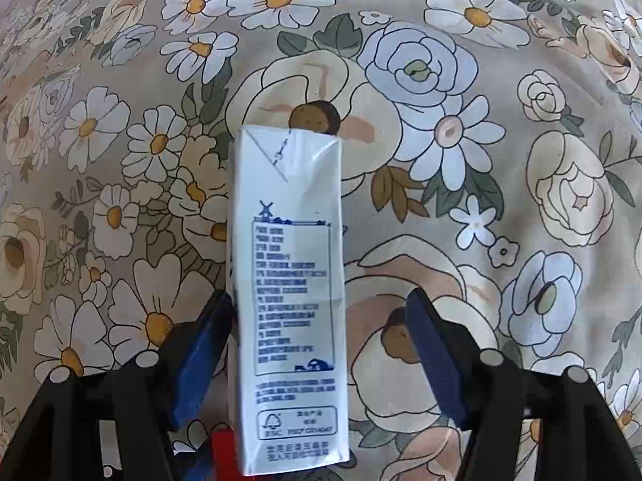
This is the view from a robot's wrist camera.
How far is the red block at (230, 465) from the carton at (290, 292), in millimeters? 92 mm
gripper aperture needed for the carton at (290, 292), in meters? 0.036 m
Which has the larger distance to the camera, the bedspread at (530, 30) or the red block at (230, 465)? the bedspread
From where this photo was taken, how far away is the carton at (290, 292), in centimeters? 10.2 cm
